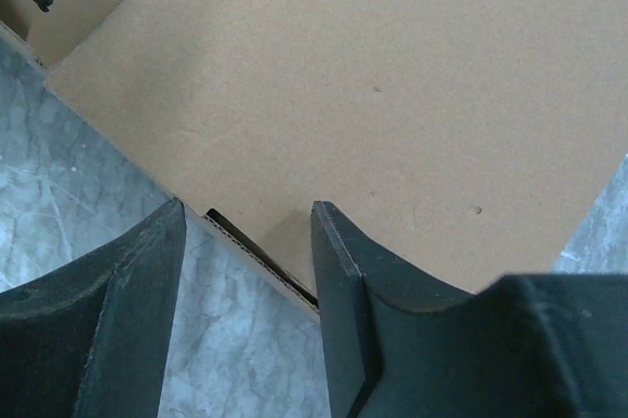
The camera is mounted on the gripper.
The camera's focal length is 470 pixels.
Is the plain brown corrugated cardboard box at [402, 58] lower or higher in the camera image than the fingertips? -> The plain brown corrugated cardboard box at [402, 58] is higher in the camera image.
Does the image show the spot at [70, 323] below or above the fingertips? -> The spot at [70, 323] appears below the fingertips in the image.
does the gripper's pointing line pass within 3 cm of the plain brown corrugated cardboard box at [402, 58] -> No.
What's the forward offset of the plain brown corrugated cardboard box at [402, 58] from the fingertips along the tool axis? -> That'd be 4.6 cm.
